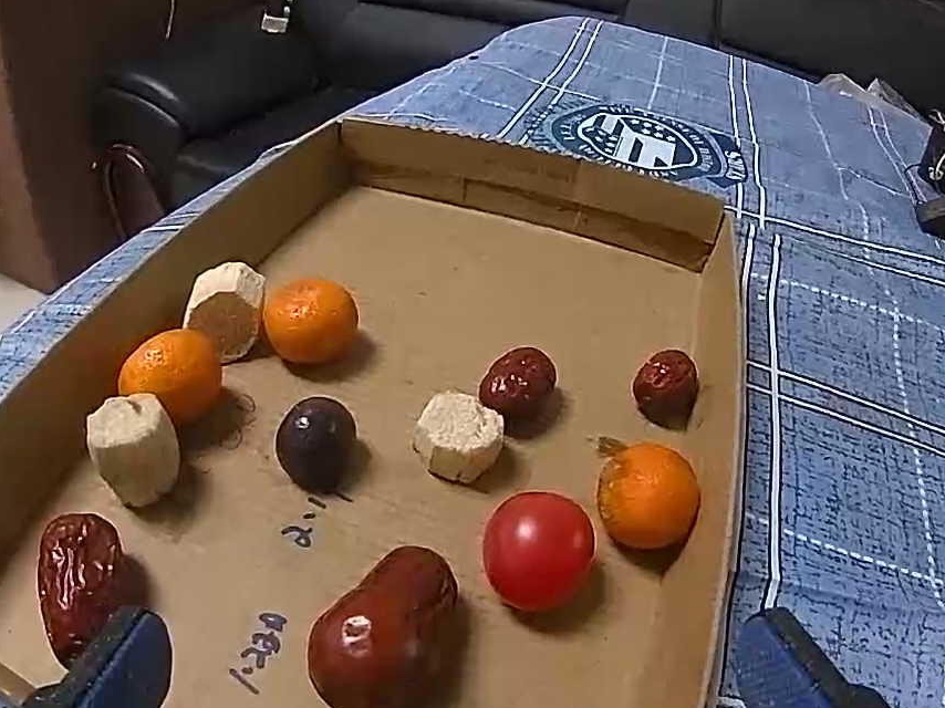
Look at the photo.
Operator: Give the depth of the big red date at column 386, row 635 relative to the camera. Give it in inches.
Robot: roughly 6 inches
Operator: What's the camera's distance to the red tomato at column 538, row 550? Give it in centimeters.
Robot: roughly 17 centimeters
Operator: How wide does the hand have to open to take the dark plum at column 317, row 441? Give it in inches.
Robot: roughly 1 inch
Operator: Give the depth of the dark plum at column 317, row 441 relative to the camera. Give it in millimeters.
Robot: roughly 196 millimeters
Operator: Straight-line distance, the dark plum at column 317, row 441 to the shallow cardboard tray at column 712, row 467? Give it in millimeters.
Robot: roughly 118 millimeters
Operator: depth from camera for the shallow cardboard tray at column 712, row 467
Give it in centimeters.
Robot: roughly 19 centimeters
